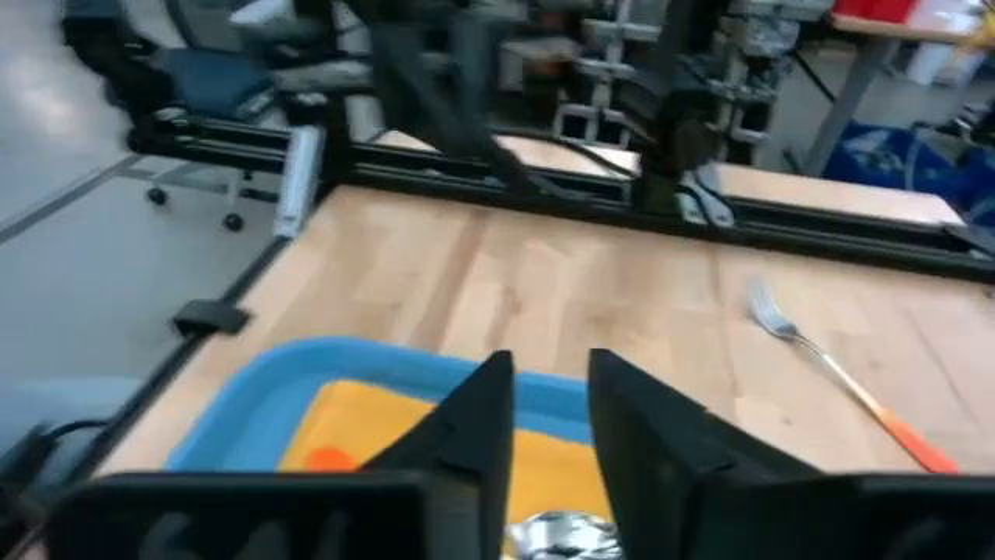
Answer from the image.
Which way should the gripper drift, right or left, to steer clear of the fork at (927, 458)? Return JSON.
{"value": "left"}
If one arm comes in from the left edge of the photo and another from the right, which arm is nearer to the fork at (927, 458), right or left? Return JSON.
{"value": "right"}
